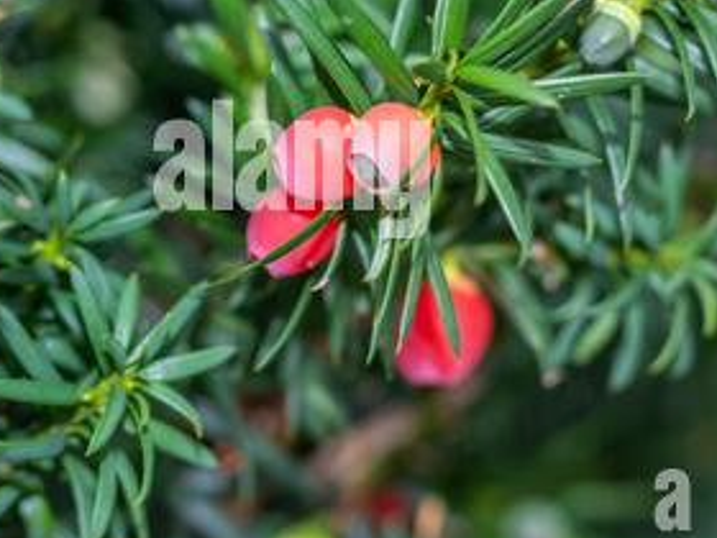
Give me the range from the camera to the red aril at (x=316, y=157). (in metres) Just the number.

0.208

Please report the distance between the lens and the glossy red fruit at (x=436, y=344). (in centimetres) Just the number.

24.1

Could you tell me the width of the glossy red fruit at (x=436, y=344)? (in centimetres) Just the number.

0.9

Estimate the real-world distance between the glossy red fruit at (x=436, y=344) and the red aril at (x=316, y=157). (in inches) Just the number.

1.6

